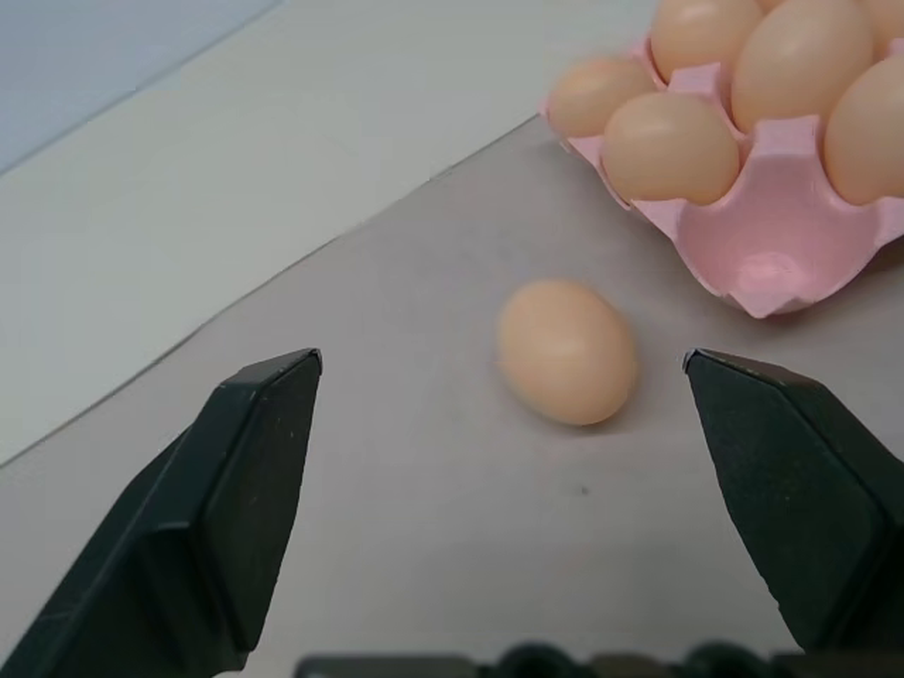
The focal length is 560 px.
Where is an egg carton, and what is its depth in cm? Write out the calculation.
Pixel: (769, 240)
Edge pixels: (677, 248), (803, 117)
Span in pixels = sqrt((803 - 677)**2 + (248 - 117)**2) = 182 px
Physical span ~ 5.7 cm
Distance = focal length * physical span / span in pixels = 560 * 5.7 / 182 = 17.5 cm
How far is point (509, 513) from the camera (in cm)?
16.3
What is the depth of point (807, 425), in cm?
7.1
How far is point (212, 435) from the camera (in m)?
0.068
